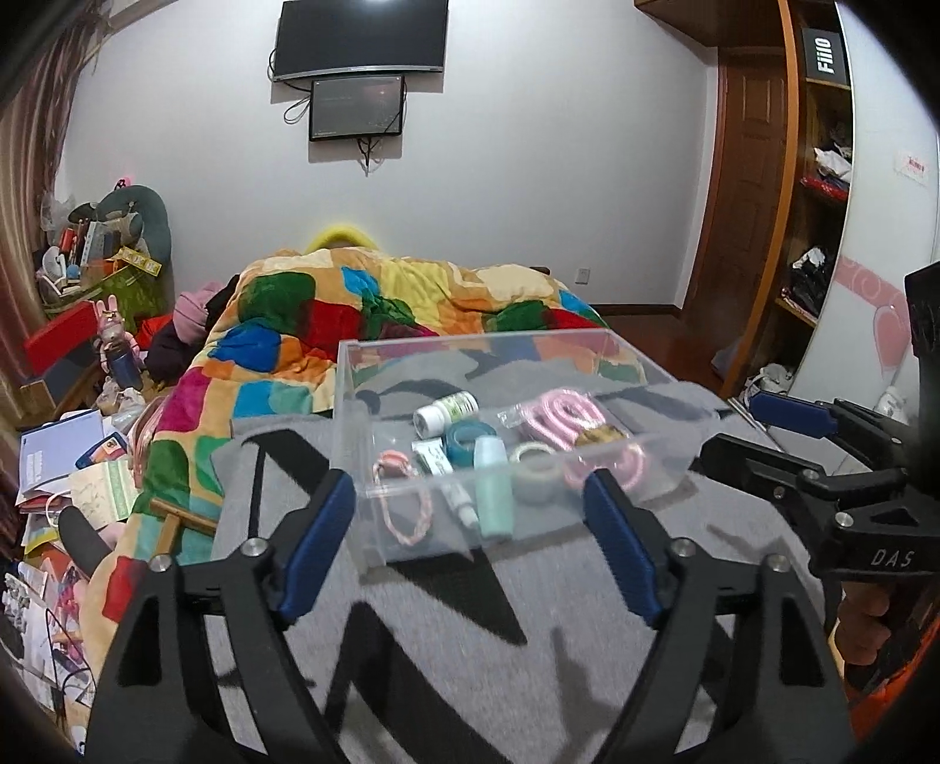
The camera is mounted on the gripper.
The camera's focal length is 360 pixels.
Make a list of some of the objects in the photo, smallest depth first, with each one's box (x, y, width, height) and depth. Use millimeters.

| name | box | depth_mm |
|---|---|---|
| light green bottle | [474, 435, 40, 104] | 182 |
| white tape roll | [509, 441, 54, 63] | 183 |
| white tube | [412, 438, 67, 90] | 261 |
| white pill bottle | [413, 391, 66, 49] | 279 |
| teal tape roll | [445, 420, 51, 48] | 281 |
| pink coiled rope | [520, 388, 125, 102] | 290 |
| clear plastic box | [331, 329, 386, 241] | 301 |
| colorful patchwork blanket | [132, 248, 473, 311] | 570 |

